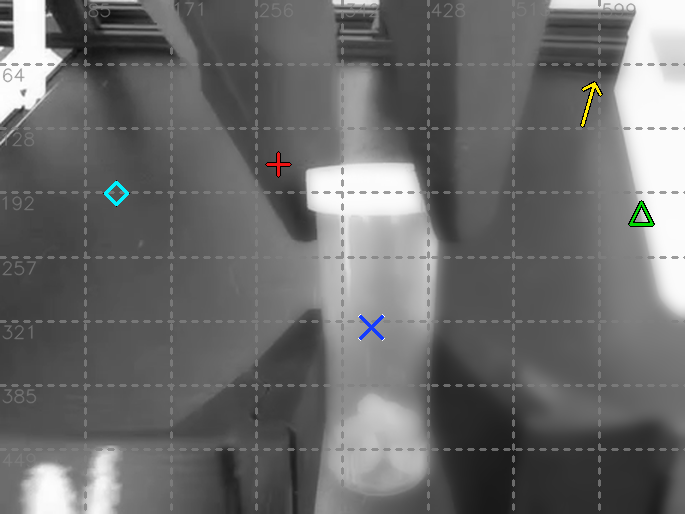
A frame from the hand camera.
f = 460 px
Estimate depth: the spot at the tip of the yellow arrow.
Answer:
407 mm
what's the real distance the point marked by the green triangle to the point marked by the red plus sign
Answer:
316 mm
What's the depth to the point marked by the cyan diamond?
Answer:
373 mm
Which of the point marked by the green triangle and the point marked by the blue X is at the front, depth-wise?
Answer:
the point marked by the blue X
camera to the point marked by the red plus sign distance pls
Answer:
87 mm
